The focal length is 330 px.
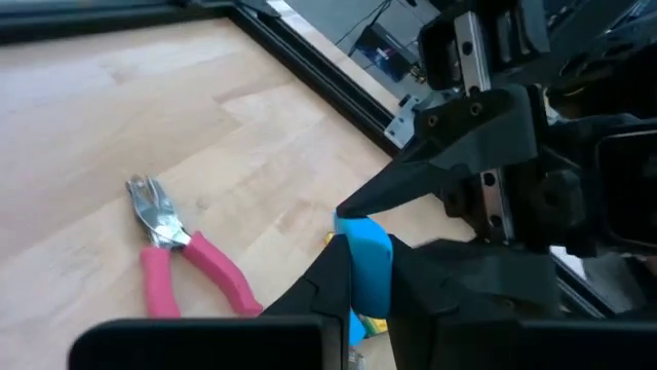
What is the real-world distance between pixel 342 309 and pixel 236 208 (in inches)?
9.48

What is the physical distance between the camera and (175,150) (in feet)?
0.951

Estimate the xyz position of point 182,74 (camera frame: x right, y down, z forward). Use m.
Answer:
(-0.159, -0.121, 0.352)

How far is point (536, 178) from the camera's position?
14.6cm

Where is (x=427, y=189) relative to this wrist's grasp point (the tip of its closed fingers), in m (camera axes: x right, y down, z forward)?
(0.026, -0.019, 0.016)

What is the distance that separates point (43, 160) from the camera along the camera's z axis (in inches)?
9.00

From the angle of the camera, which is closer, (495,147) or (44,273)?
(495,147)

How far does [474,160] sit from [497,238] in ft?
0.163

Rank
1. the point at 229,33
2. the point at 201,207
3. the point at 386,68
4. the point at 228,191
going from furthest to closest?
the point at 386,68 → the point at 229,33 → the point at 228,191 → the point at 201,207

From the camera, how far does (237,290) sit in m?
0.227

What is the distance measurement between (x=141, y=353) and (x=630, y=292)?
0.659 m

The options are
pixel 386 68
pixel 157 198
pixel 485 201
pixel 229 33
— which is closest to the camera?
pixel 485 201

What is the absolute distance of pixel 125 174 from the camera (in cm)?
25.4

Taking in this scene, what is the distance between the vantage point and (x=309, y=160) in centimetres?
37.6

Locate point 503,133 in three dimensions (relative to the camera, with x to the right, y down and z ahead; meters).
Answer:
(0.066, -0.021, 0.127)

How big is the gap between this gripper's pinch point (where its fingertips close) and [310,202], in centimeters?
23.0

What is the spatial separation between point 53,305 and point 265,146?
21.9 centimetres

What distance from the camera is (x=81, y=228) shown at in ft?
0.707

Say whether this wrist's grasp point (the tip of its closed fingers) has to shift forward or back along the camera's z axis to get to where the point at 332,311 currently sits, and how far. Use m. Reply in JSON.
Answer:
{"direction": "back", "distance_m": 0.049}

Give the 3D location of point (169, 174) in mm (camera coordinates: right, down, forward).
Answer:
(-133, -12, 274)

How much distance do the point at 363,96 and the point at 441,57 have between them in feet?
1.105

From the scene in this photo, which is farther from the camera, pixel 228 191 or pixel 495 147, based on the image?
pixel 228 191

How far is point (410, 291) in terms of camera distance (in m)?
0.070

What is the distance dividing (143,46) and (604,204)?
406mm

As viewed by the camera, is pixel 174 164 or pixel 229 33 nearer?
pixel 174 164

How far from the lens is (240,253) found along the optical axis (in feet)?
0.866

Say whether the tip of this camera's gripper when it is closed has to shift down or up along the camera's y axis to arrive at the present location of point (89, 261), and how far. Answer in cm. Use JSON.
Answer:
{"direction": "down", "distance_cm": 2.7}
